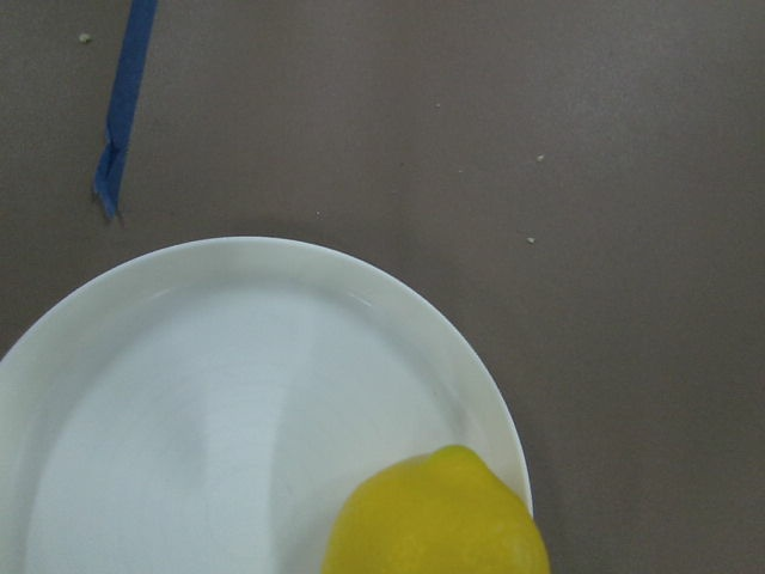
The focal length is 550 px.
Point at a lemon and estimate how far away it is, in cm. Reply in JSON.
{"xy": [435, 518], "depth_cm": 15.9}
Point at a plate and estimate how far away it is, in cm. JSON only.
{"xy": [228, 383], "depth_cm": 19.2}
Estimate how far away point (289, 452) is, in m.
0.190
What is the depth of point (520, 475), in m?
0.185
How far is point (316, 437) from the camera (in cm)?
19.1
